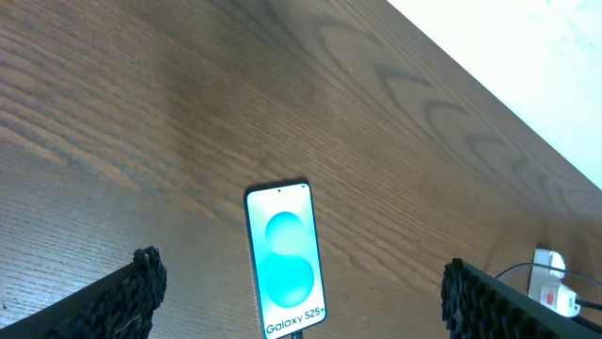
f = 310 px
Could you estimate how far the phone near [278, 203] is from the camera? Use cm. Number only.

32.3

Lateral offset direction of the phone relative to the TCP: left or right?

left

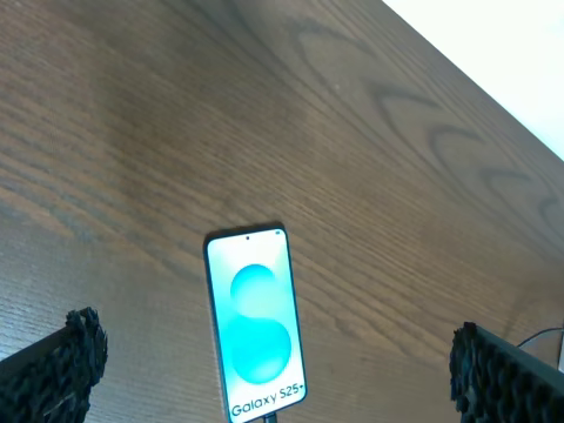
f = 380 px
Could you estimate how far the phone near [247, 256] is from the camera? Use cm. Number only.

32.2

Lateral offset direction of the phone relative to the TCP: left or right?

left

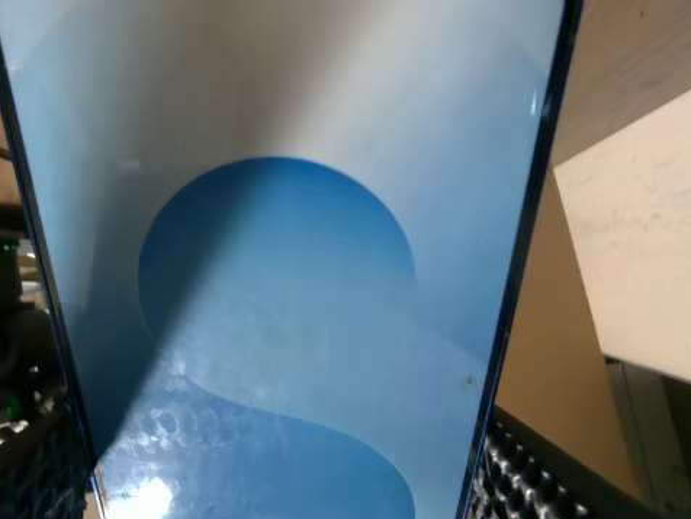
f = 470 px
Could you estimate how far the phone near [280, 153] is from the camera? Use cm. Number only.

6.8

